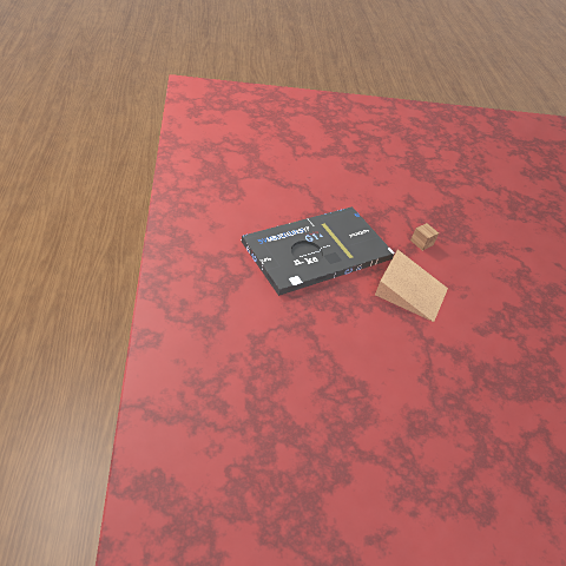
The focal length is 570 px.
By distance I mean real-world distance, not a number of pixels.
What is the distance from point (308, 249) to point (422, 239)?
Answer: 0.15 m
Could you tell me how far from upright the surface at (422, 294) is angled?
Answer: 72 degrees
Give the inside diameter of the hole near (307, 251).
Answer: 0.04 m
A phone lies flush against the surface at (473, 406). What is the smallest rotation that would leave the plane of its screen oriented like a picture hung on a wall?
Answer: 90 degrees
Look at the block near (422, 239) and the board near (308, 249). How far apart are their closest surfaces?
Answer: 0.05 m
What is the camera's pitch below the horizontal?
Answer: 46 degrees
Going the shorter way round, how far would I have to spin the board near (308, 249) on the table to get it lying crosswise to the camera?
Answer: 30 degrees
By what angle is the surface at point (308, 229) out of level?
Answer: 0 degrees
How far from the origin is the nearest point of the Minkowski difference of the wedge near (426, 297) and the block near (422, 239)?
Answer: 0.05 m
